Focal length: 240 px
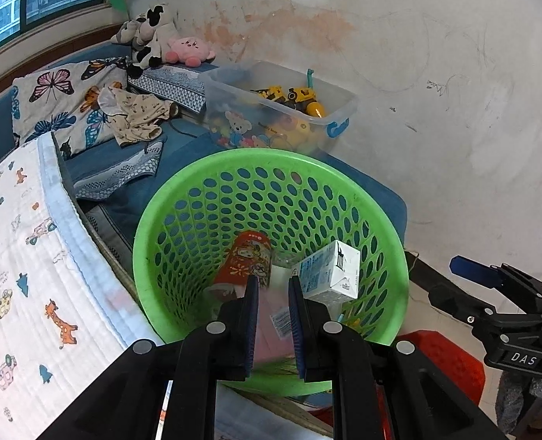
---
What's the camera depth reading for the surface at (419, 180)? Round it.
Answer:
72 cm
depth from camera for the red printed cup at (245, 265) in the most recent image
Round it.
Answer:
31 cm
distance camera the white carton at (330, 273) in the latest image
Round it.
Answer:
25 cm
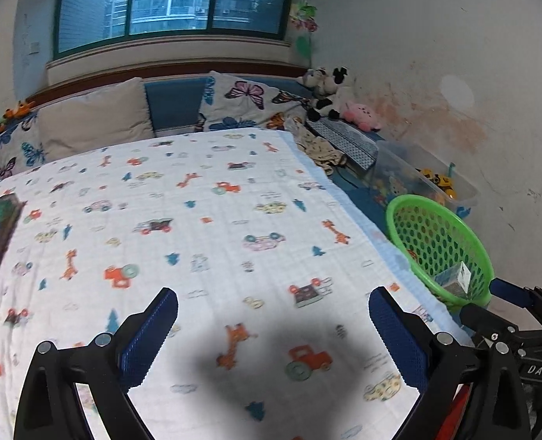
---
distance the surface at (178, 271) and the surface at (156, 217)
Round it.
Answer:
10 cm
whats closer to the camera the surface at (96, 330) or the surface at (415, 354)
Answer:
the surface at (415, 354)
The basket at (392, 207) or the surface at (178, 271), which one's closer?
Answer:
the surface at (178, 271)
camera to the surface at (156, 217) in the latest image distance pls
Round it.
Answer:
31 cm
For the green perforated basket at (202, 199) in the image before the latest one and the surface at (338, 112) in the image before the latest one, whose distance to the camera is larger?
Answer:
the surface at (338, 112) in the image before the latest one
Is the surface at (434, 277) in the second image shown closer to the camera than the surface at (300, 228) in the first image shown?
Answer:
no
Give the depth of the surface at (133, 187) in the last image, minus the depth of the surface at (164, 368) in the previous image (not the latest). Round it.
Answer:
30 cm
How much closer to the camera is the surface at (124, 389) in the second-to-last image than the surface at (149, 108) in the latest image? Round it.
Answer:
98 cm
